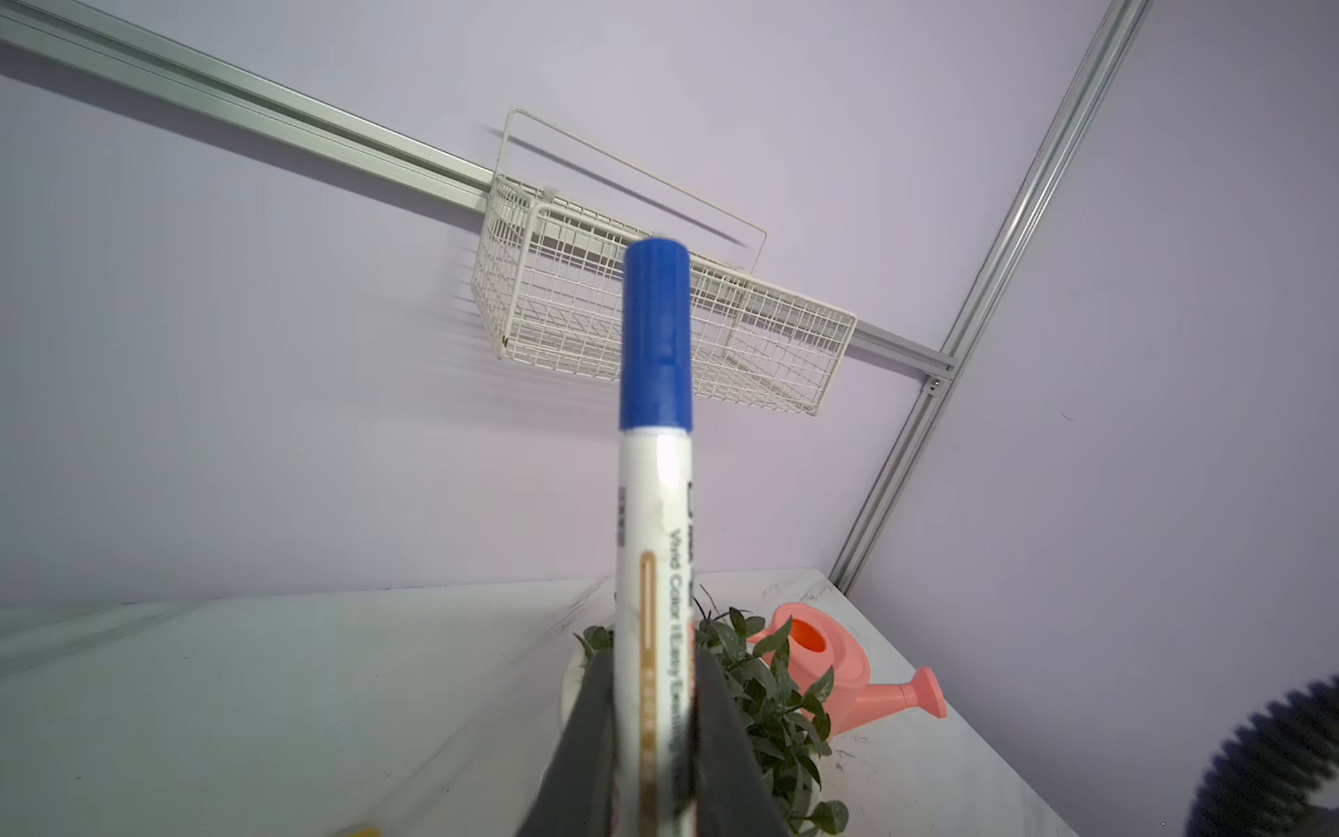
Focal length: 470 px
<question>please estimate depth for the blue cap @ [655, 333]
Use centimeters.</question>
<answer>Approximately 7.6 centimeters.</answer>
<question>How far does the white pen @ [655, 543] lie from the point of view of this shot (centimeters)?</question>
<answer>I'd estimate 7.1 centimeters.</answer>
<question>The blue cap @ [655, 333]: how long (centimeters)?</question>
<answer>Probably 3.0 centimeters.</answer>
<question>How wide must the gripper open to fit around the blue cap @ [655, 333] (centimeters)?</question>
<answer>I'd put it at 1.1 centimeters.</answer>
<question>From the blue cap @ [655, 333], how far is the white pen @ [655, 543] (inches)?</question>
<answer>About 1.2 inches.</answer>
